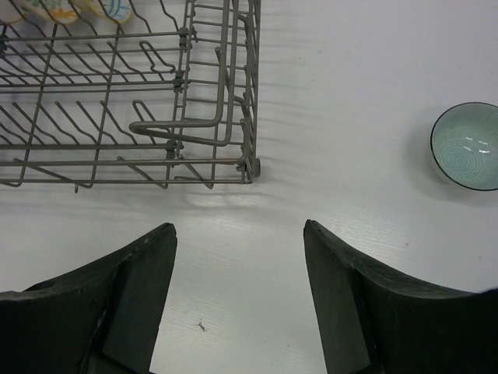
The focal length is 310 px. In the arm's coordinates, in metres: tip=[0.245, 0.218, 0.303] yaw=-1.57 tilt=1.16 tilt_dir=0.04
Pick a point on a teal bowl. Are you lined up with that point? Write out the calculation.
Teal bowl: at (467, 146)
Spot straight below the gripper: (270, 261)
Error right in the image ~ 0.265 m
Error up in the image ~ 0.141 m
Image right, in the arm's axes = (cos(yaw), sin(yaw)) = (cos(-1.57), sin(-1.57)) = (0.001, -1.000)
Image up, in the arm's axes = (-sin(yaw), cos(yaw)) = (1.000, 0.001)
Move = error right * image right + error up * image up = 0.265 * (0.001, -1.000) + 0.141 * (1.000, 0.001) = (0.141, -0.265) m
Goal = tip + move = (0.245, 0.218) + (0.141, -0.265) = (0.386, -0.047) m
Distance to move = sqrt(0.141**2 + (-0.265)**2) = 0.300 m
Lined up (within 0.02 m)? 0.300 >= 0.02, so no
